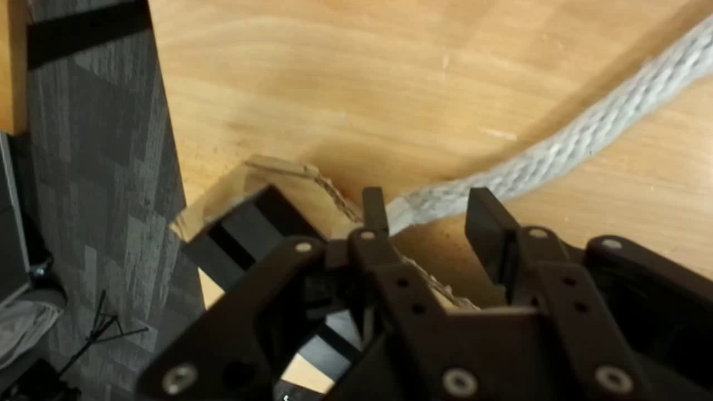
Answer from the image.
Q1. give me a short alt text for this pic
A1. black robot gripper reaching toward a white rope on a table

Q2. Depth to pixel (78, 248), please. Measure in inches.
A2. roughly 67.4 in

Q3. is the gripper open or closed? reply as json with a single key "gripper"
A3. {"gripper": "open"}

Q4. How much deeper does pixel (74, 249) sit in the image than pixel (693, 241)? Measure in inches.
A4. roughly 59.8 in

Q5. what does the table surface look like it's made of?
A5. light-coloured wood

Q6. Give the depth of the spot at (311, 201) relative to the camera. Measure in inches.
A6. roughly 8.2 in

Q7. Compute the depth of pixel (4, 144) in camera coordinates. Measure in inches.
A7. roughly 54.6 in

